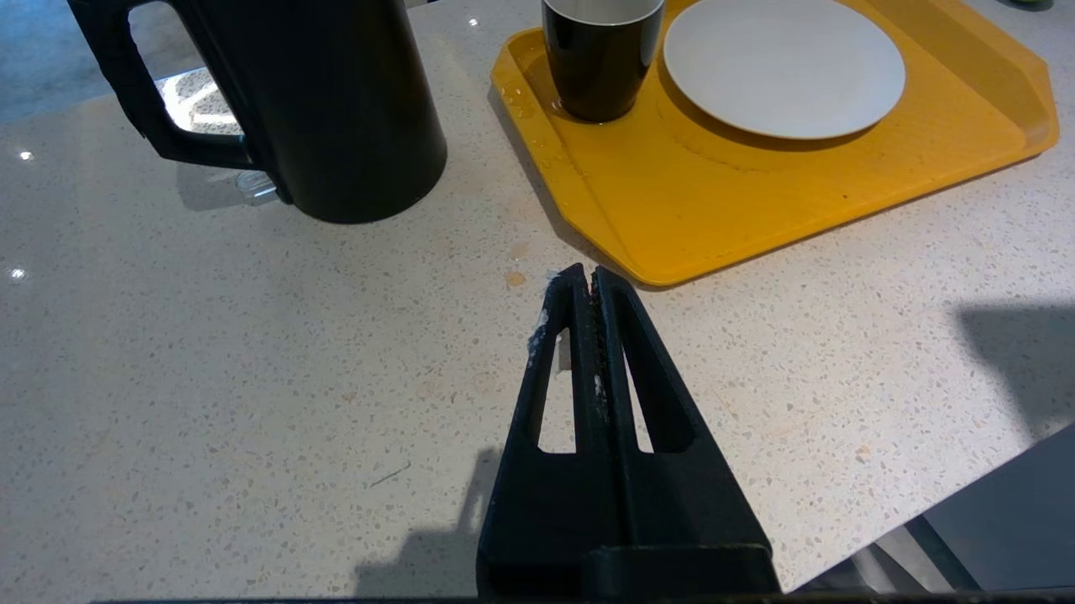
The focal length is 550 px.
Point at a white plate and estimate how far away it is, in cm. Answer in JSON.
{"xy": [785, 65], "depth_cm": 47.4}
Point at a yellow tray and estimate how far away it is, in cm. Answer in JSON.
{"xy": [689, 194], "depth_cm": 41.8}
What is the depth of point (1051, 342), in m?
0.350
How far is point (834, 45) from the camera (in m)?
0.484
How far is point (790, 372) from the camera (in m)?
0.345
